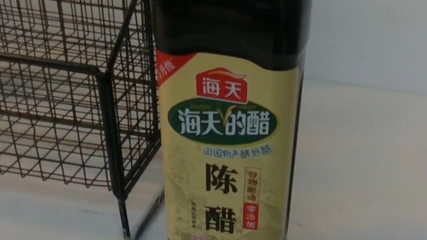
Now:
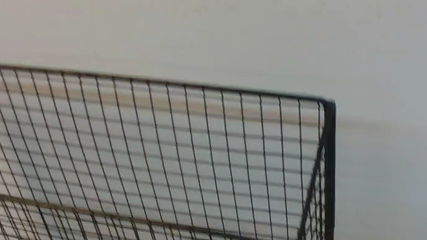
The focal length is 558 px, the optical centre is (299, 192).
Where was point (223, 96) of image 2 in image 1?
out of view
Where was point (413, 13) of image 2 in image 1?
out of view
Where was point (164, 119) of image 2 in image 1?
out of view
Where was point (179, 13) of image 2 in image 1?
out of view
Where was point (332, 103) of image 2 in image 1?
out of view
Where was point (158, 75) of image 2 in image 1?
out of view
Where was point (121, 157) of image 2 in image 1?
out of view
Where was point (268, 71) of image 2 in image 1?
out of view
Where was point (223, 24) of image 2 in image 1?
out of view
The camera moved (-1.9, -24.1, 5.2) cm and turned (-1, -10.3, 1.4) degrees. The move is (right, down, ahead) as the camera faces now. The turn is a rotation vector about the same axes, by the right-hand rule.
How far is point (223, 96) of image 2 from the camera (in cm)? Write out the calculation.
Match in image 1: out of view, so can't triangulate
Depth ~ 42.6 cm
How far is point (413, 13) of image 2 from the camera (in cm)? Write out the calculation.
Match in image 1: out of view, so can't triangulate
Depth ~ 35.5 cm
